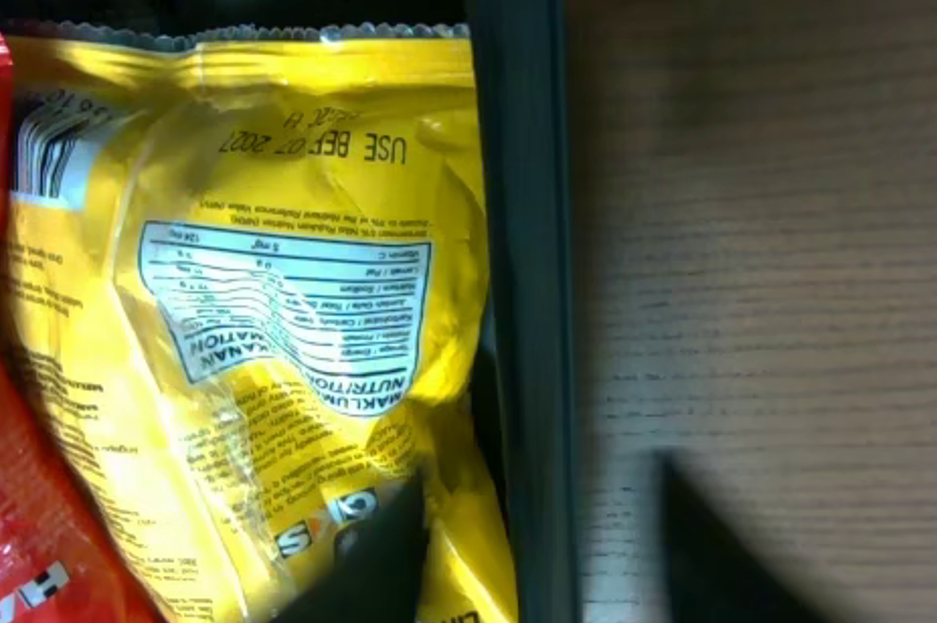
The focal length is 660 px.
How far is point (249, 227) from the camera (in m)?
0.09
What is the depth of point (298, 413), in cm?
10.9
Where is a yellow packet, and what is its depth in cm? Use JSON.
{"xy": [243, 280], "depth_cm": 9.5}
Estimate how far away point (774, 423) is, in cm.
15.1
